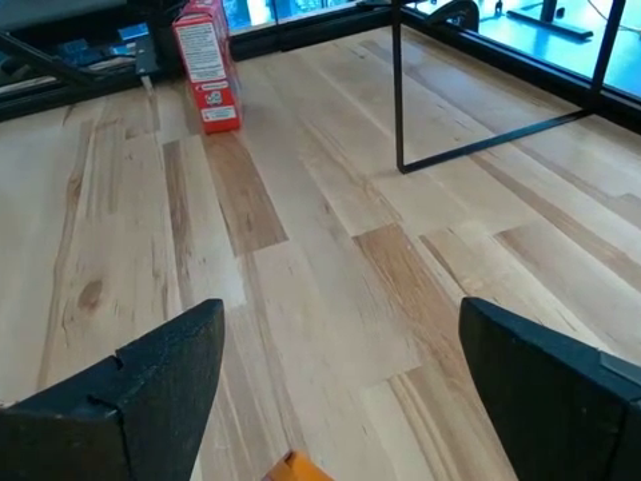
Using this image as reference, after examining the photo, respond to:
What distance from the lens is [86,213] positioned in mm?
404

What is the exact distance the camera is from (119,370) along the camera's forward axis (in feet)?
0.22

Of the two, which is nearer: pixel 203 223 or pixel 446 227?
pixel 446 227

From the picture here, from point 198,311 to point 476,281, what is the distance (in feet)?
0.75

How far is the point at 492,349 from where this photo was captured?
91 millimetres

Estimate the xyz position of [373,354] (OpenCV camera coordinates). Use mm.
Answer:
(30, 66, 252)

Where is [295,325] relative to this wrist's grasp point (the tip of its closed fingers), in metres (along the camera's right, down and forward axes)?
(-0.023, 0.035, 0.166)

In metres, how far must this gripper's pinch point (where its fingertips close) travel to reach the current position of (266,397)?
0.15

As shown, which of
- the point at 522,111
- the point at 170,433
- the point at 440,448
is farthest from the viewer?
the point at 522,111

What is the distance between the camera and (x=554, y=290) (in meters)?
0.27

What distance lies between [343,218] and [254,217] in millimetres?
76

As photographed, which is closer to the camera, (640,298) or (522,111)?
(640,298)

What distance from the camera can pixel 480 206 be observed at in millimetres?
340

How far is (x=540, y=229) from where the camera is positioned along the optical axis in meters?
0.31

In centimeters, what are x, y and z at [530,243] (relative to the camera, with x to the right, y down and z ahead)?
(14.5, 0.2, 30.4)

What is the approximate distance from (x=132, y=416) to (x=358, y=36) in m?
0.73

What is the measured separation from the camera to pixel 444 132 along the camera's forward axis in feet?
1.42

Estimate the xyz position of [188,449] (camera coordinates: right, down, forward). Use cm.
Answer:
(-2.6, 4.1, 8.3)

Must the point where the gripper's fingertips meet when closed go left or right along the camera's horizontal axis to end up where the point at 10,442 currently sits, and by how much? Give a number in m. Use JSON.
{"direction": "left", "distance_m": 0.036}

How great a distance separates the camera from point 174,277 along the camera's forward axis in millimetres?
323

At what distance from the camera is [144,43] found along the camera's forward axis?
0.72 metres

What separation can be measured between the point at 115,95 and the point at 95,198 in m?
0.29

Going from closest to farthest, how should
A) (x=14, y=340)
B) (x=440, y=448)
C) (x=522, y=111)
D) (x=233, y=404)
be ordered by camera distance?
1. (x=440, y=448)
2. (x=233, y=404)
3. (x=14, y=340)
4. (x=522, y=111)

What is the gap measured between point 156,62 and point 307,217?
0.45 m

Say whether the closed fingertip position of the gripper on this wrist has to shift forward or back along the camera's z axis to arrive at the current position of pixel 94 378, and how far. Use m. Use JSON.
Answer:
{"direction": "back", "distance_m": 0.044}

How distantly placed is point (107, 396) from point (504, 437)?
75 mm

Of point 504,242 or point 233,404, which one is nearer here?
point 233,404
